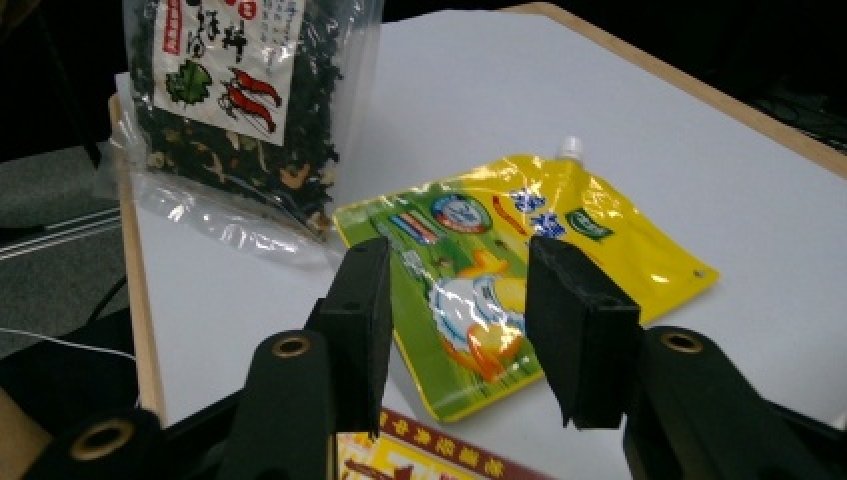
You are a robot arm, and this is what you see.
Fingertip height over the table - 13.0 cm
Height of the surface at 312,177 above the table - 3.9 cm
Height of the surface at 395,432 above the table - 2.3 cm
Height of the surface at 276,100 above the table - 7.7 cm
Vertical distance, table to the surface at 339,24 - 11.7 cm
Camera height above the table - 21.9 cm
